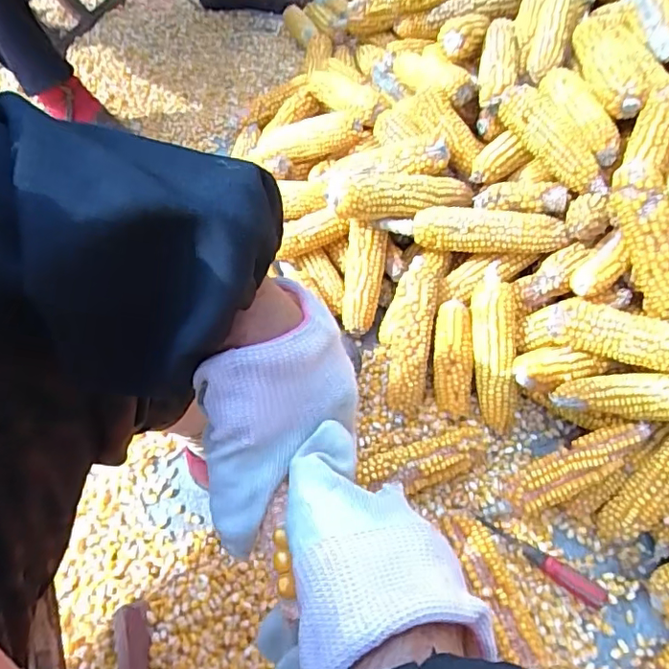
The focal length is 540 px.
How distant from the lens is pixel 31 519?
31.3 centimetres

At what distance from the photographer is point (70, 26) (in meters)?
1.216

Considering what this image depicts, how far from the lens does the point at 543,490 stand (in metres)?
0.554

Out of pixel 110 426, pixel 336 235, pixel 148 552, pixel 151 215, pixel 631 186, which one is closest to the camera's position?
pixel 151 215

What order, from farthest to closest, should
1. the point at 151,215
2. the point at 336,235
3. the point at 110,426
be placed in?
1. the point at 336,235
2. the point at 110,426
3. the point at 151,215

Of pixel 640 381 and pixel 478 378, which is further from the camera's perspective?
pixel 478 378

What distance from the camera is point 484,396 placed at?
61.8 centimetres

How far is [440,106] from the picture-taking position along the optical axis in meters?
0.684

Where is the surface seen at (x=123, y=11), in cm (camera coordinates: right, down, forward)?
(-44.9, -68.5, 114.6)

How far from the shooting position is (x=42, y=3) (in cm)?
120.9

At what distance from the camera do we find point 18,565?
0.311 m

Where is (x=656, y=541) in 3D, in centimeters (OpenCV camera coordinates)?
(33.3, 21.4, 55.8)

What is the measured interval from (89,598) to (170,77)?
0.923 m

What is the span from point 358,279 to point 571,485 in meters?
0.332

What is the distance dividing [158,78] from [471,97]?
661 mm

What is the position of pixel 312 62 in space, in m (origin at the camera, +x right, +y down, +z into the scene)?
(-0.041, -0.519, 1.031)

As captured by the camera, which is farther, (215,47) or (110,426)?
(215,47)

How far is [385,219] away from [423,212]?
4.9 centimetres

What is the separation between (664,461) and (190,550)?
0.497 meters

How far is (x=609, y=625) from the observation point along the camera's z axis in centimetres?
53.3

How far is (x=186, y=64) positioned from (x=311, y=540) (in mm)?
1106

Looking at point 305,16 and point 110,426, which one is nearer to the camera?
point 110,426

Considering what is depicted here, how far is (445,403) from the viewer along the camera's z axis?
632 mm
